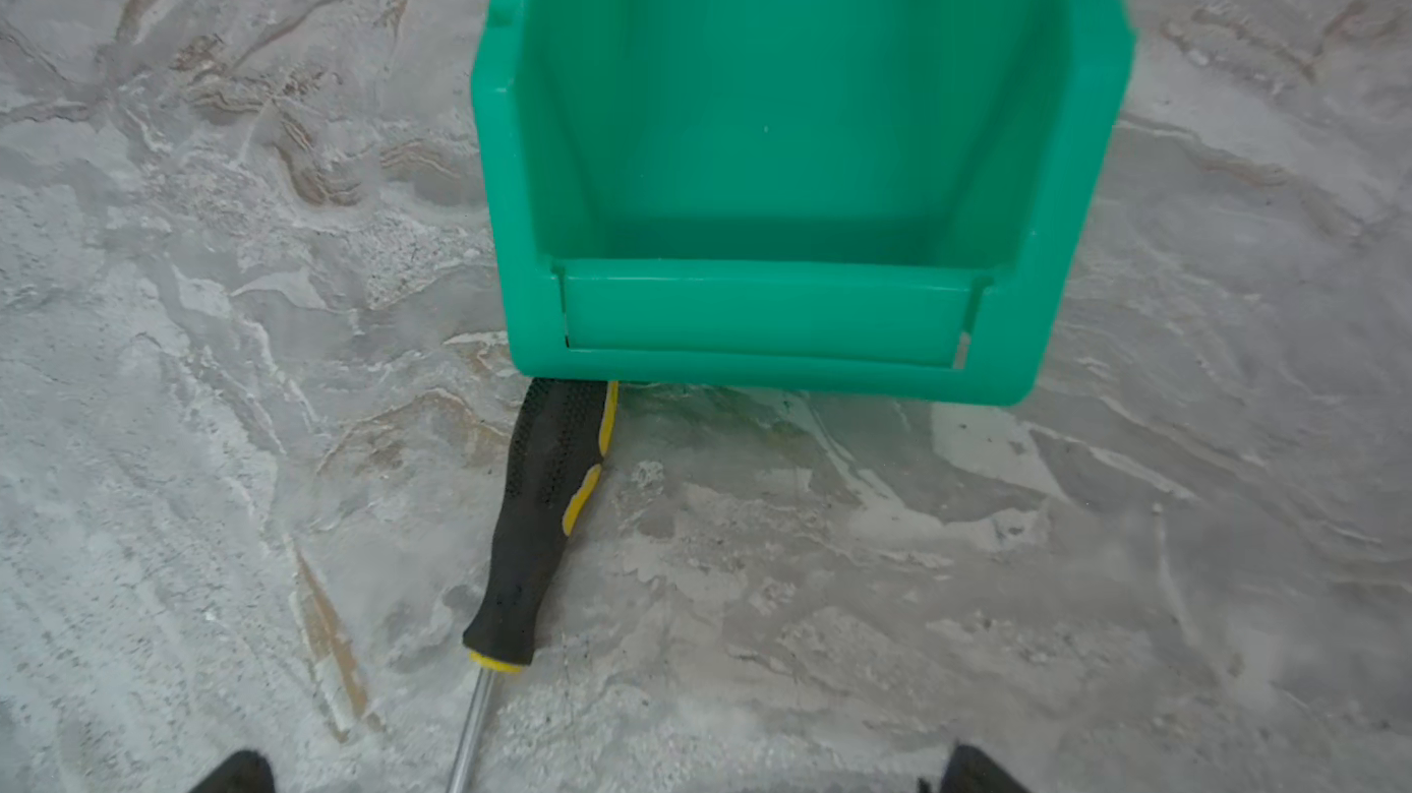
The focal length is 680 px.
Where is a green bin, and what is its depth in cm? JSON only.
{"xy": [801, 72], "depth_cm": 22.4}
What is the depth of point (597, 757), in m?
0.171
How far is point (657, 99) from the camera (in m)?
0.231
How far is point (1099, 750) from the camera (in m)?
0.152
